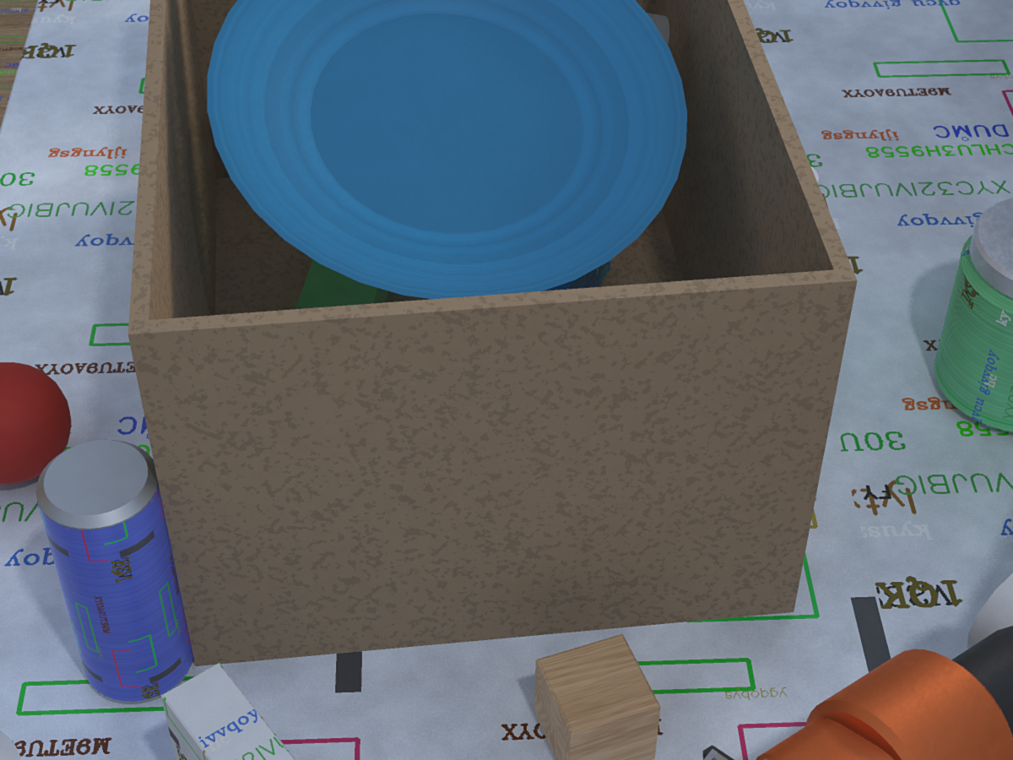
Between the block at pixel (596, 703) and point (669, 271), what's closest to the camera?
The block at pixel (596, 703), by the look of it.
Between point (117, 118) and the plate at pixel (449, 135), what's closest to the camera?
The plate at pixel (449, 135), by the look of it.
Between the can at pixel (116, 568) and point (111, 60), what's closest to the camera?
The can at pixel (116, 568), by the look of it.
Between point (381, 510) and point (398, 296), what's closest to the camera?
Point (381, 510), by the look of it.
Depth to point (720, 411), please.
It's about 753 millimeters away.
